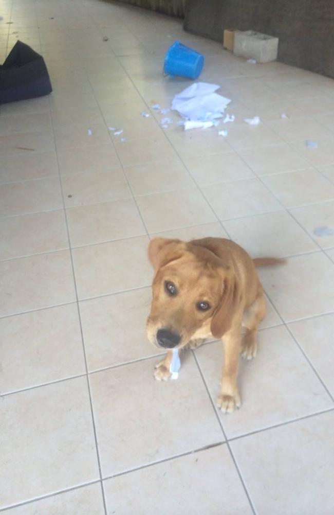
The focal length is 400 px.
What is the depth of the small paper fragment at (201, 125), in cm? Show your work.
Opposite edges: (183, 126), (214, 123)
Actual size ≈ 28.1 cm
Size in the image = sqrt((214 - 183)^2 + (126 - 123)^2) = 31 px
Distance from the camera = focal length * actual size / size in the image = 400 * 28.1 / 31 = 362.6 cm
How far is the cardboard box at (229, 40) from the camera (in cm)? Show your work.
Opposite edges: (230, 29), (227, 50)
Actual size ≈ 27.8 cm
Size in the image = sqrt((230 - 227)^2 + (50 - 29)^2) = 21 px
Distance from the camera = focal length * actual size / size in the image = 400 * 27.8 / 21 = 529.5 cm
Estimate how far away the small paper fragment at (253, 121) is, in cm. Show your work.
Opposite edges: (245, 122), (260, 118)
Actual size ≈ 13.8 cm
Size in the image = sqrt((260 - 245)^2 + (122 - 118)^2) = 16 px
Distance from the camera = focal length * actual size / size in the image = 400 * 13.8 / 16 = 345.0 cm
